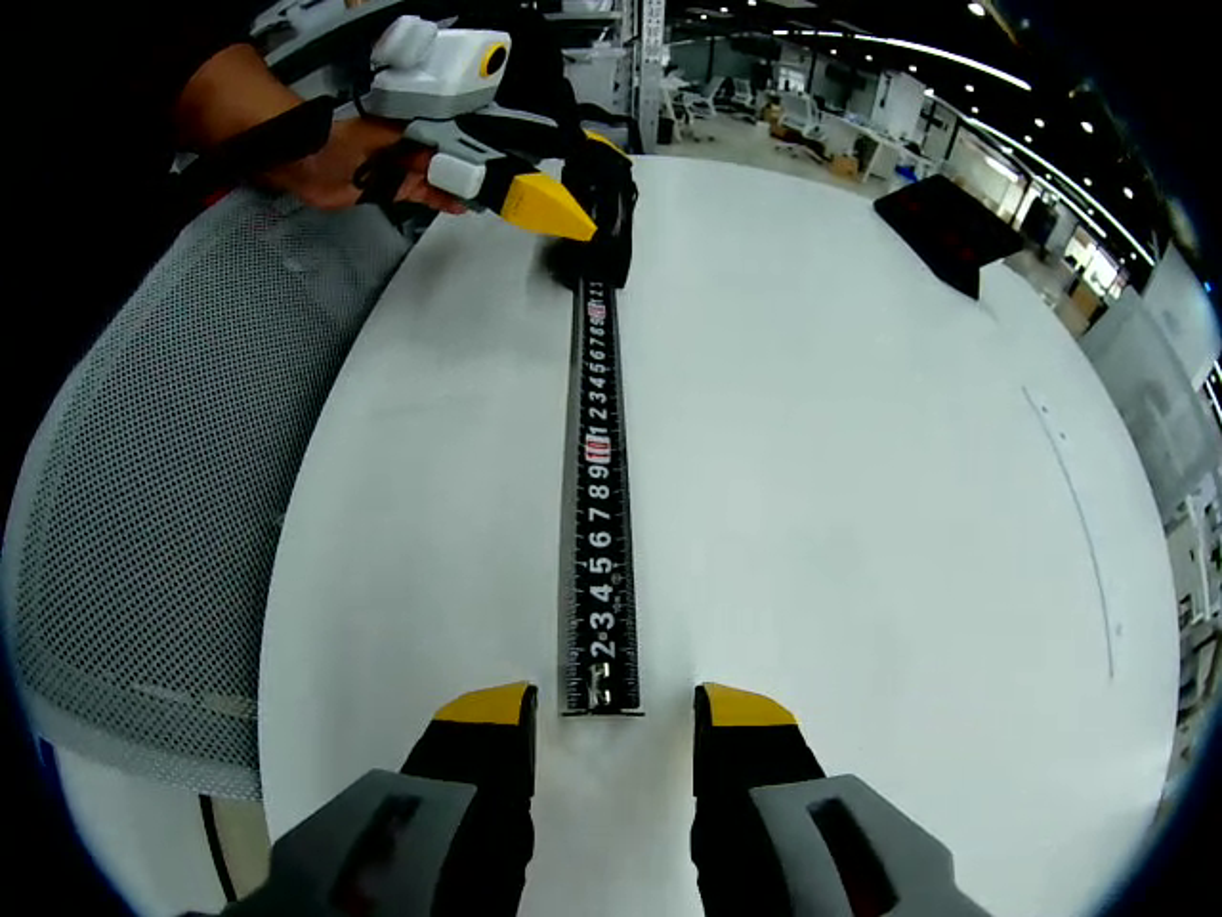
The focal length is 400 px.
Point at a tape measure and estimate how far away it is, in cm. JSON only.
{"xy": [600, 686], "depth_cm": 11.7}
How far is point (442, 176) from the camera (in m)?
0.143
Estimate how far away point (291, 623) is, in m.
0.133
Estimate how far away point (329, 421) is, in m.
0.187
